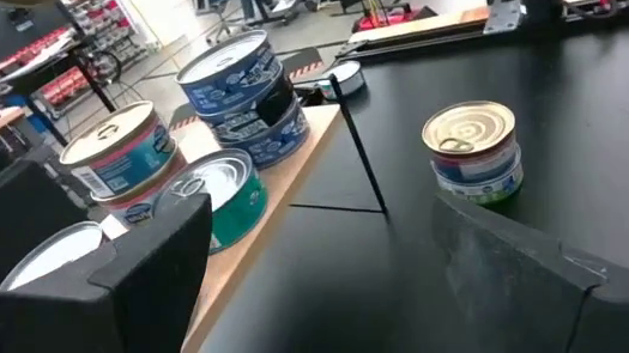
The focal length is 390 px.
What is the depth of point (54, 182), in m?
2.43
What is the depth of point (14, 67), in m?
2.76
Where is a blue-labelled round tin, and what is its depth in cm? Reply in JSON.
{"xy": [231, 72], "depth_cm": 29.5}
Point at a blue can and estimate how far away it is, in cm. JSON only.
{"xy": [242, 121], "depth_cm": 31.4}
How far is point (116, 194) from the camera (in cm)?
30.9
